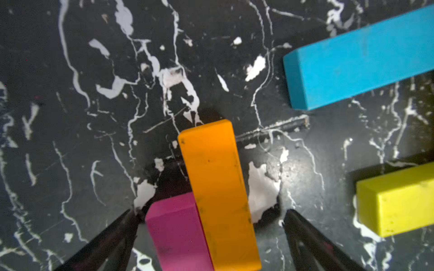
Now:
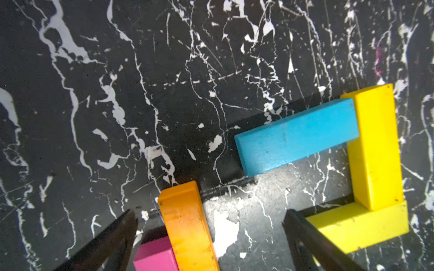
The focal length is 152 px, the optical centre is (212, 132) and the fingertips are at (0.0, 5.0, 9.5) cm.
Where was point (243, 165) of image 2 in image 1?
[296, 97]
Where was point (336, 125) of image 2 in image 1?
out of view
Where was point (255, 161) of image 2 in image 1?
[319, 86]
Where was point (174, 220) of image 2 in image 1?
[201, 166]
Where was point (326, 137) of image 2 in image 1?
[418, 56]
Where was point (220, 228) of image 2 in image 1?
[256, 186]
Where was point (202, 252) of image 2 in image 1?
[236, 211]
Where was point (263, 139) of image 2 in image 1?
[332, 53]
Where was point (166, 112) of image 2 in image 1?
[189, 19]
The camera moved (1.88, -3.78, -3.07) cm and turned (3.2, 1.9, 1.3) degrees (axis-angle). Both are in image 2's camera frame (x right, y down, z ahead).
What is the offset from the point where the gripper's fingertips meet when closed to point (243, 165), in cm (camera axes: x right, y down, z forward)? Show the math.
In image 1: (296, 97)
Lens distortion: small
Corrected for the turn = (296, 97) rotated by (-3.2, -1.9, -1.3) degrees = (288, 105)
Parallax in y = 105 - 165 = -60 px
Pixels from centre = 105 - 132 = -27 px
Depth = (focal length * move down - pixels from centre * move ahead) / parallax = (152 * (-3.78) - (-27) * (-3.07)) / (-60) = (-574.56 - 82.89) / (-60) = -657.45 / (-60) = 11.0 cm
Right of the camera ≈ 2.3 cm
Down from the camera ≈ 2.2 cm
From the fingertips = (right, down, depth) - fingertips = (2.3, 2.2, 11.0) - (0.0, 5.0, 9.5) = (2.3, -2.8, 1.5) cm
Between the fingers? no
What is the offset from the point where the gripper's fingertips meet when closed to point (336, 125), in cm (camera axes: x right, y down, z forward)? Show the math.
In image 1: out of view, so can't triangulate
Depth by eye ≈ 11.1 cm
Right of the camera = (x - centre x) * depth / focal length = (336 - 212) * 11.1 / 152 = 9.1 cm
Down from the camera = (y - centre y) * depth / focal length = (125 - 132) * 11.1 / 152 = -0.5 cm
From the fingertips = (right, down, depth) - fingertips = (9.1, -0.5, 11.1) - (0.0, 5.0, 9.5) = (9.1, -5.5, 1.6) cm
Between the fingers? no
